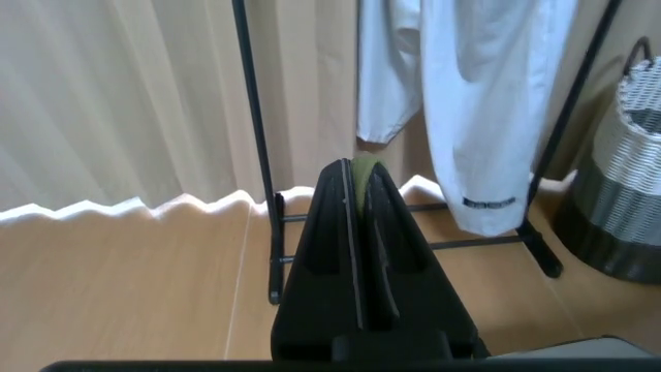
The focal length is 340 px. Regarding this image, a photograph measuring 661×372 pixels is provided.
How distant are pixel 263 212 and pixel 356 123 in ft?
1.396

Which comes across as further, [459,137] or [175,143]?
[175,143]

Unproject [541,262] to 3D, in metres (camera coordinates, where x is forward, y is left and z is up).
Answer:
(0.883, -0.562, -0.202)

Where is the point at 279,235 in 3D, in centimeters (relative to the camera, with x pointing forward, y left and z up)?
(95.9, 14.0, -13.7)

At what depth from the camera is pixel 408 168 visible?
3.568 feet

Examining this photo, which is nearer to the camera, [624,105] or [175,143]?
[624,105]

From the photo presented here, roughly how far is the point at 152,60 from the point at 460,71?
70.8 centimetres

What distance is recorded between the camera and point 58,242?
3.388ft

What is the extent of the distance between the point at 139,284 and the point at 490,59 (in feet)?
3.226

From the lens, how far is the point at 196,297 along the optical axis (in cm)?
86.8

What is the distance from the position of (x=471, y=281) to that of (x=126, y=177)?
1.032 m

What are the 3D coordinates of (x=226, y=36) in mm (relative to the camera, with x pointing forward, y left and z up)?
(777, 237, 348)

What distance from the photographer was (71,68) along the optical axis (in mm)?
800

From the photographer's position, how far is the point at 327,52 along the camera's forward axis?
811 mm

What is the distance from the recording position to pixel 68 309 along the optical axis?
2.812 feet

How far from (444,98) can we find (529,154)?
0.630ft

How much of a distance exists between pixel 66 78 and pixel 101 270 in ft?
1.709

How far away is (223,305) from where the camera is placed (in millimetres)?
847

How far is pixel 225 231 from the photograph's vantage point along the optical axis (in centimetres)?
104.0

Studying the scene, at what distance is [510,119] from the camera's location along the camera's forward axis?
1.797 ft
